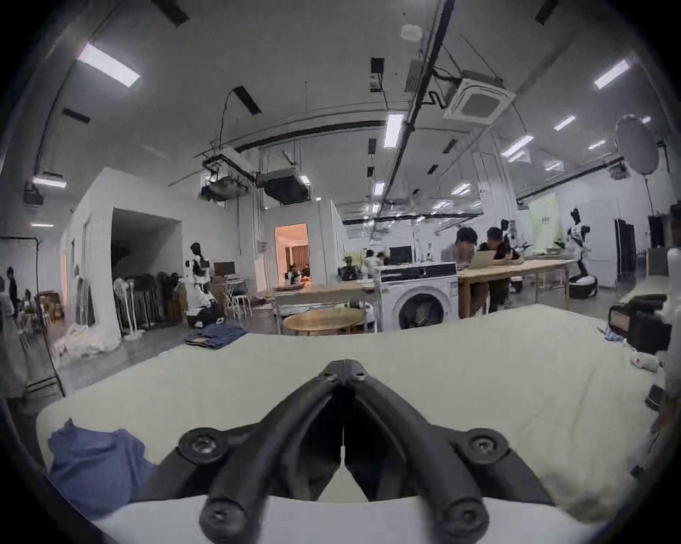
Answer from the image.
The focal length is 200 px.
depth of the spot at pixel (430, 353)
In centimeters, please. Somewhere near 60.4 centimeters.
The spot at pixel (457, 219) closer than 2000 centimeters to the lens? yes
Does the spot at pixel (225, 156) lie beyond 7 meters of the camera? no
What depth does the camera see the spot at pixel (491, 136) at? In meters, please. It's about 4.621 meters away.
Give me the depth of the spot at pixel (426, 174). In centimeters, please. Approximately 785.2 centimeters.
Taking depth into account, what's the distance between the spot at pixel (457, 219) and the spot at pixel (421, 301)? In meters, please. Around 8.076 meters.
